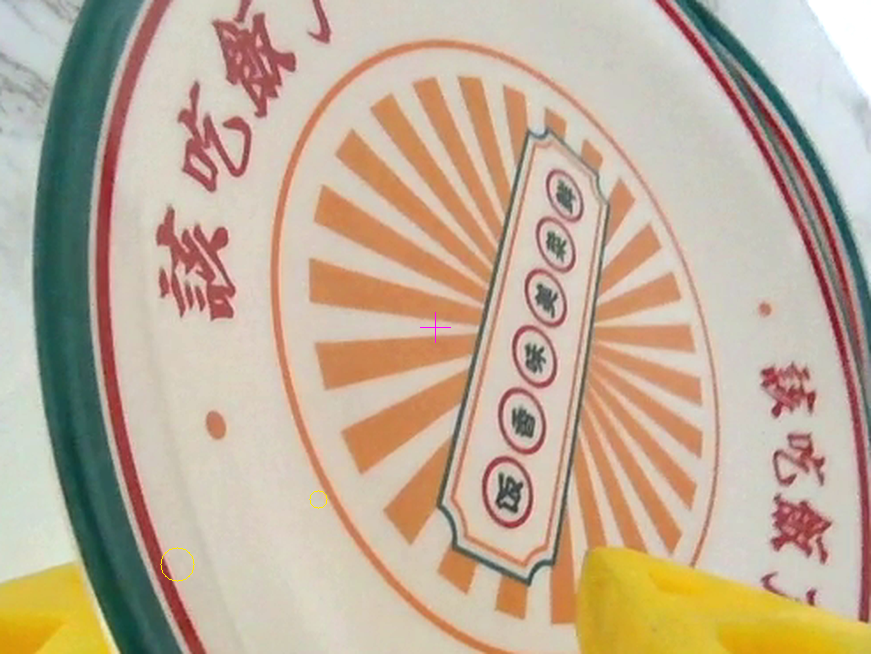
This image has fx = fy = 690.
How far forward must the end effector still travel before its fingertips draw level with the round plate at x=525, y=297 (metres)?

0.083 metres

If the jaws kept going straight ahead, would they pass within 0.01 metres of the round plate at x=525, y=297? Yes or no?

no

